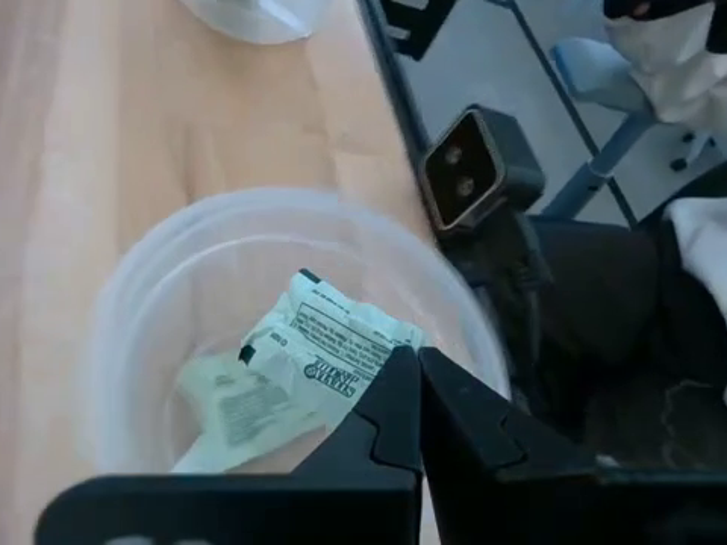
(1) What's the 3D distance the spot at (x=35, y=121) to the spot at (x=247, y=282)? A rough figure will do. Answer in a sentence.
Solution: The Euclidean distance from the spot at (x=35, y=121) to the spot at (x=247, y=282) measures 4 in.
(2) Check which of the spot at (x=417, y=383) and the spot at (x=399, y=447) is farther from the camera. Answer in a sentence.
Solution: Between the spot at (x=417, y=383) and the spot at (x=399, y=447), the greater distance from the camera belongs to the spot at (x=417, y=383).
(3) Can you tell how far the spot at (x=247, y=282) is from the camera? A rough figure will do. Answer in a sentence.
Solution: The z-distance from the camera to the spot at (x=247, y=282) is 7 in.
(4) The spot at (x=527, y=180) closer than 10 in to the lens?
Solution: Yep.
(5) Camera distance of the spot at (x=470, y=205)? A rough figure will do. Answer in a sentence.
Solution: The camera sees the spot at (x=470, y=205) at a depth of 8 in.
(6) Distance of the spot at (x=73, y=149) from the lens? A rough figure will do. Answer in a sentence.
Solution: The z-distance from the camera to the spot at (x=73, y=149) is 7 in.
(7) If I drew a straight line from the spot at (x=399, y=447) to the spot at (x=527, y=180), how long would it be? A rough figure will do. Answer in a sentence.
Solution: The 3D distance between the spot at (x=399, y=447) and the spot at (x=527, y=180) comes to 6 in.
